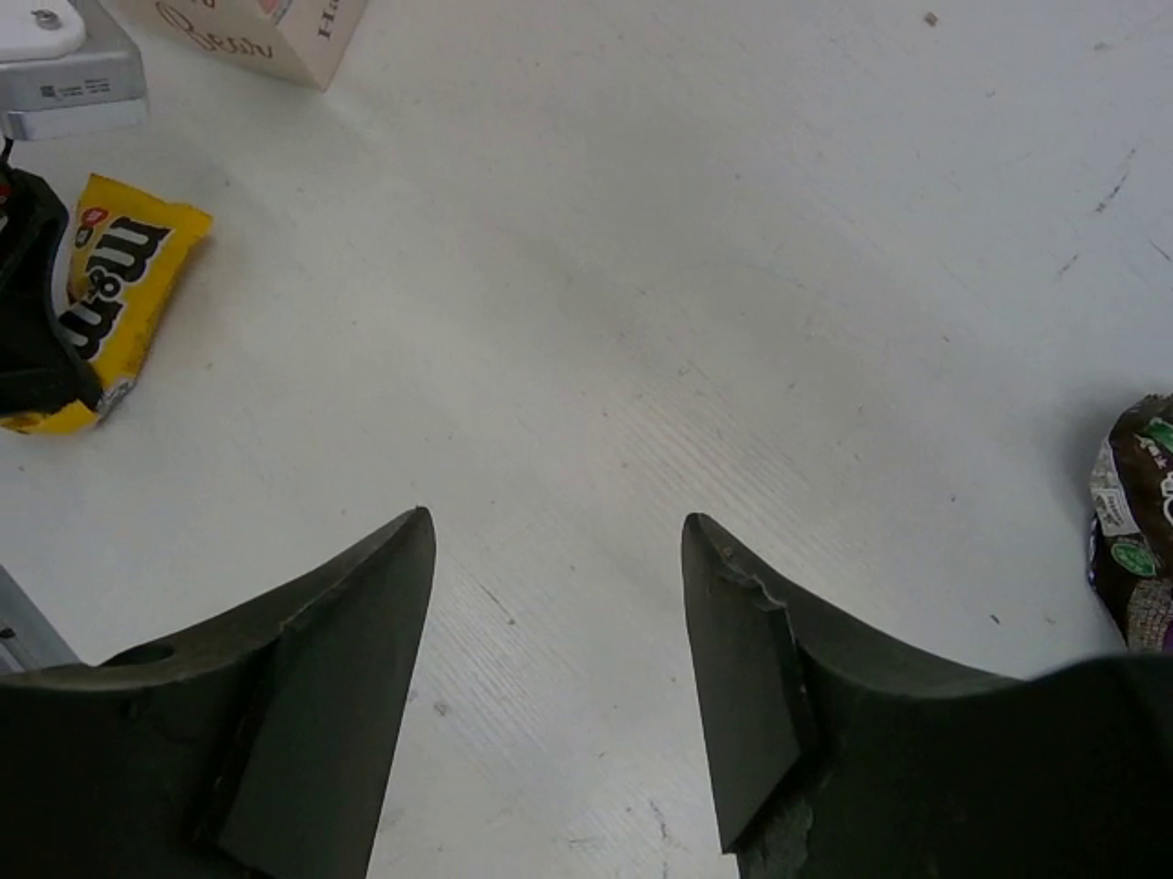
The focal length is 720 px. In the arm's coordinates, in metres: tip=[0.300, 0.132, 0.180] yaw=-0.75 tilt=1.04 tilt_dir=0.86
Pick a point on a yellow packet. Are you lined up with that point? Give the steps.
Yellow packet: at (132, 242)
Where the gripper would land if lowered straight down: (596, 546)
Gap right in the picture: about -0.204 m
Gap up in the picture: about 0.131 m
Picture right, in the arm's axes = (cos(yaw), sin(yaw)) = (cos(-0.75), sin(-0.75)) = (0.732, -0.682)
Picture up, in the arm's axes = (-sin(yaw), cos(yaw)) = (0.682, 0.732)
Move = gap right * picture right + gap up * picture up = -0.204 * (0.732, -0.682) + 0.131 * (0.682, 0.732) = (-0.060, 0.235) m
New position = tip + move = (0.300, 0.132) + (-0.060, 0.235) = (0.240, 0.367) m
Length of the move = sqrt((-0.060)^2 + 0.235^2) = 0.243 m
Lined up (within 0.02 m)? 0.243 >= 0.02, so no
